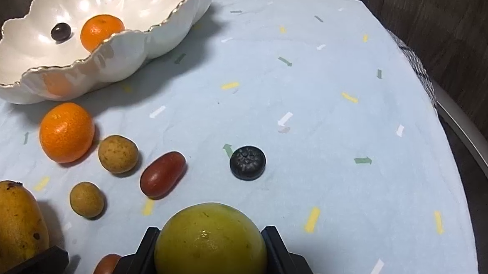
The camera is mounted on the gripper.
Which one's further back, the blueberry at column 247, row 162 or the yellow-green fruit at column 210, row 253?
blueberry
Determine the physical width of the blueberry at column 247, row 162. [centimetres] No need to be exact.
2
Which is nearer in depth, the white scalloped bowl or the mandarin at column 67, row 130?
mandarin
